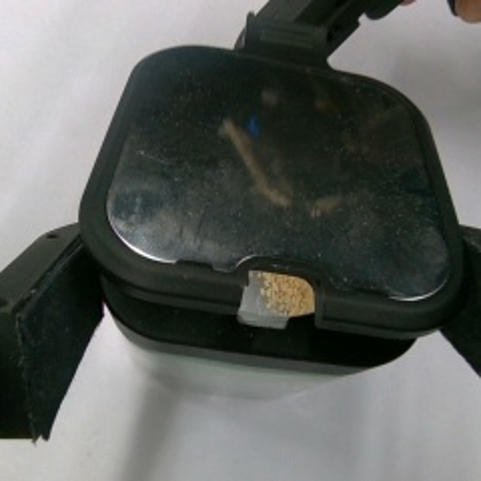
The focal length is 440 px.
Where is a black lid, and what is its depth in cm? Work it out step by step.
Position in the image: (267, 171)
Opposite edges: (96, 161), (453, 216)
Apparent size = sqrt((453 - 96)^2 + (216 - 161)^2) = 361 px
Physical size ≈ 6.8 cm
Distance = focal length * physical size / apparent size = 440 * 6.8 / 361 = 8.3 cm
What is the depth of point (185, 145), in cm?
8.2
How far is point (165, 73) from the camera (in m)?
0.091
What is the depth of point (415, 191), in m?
0.084
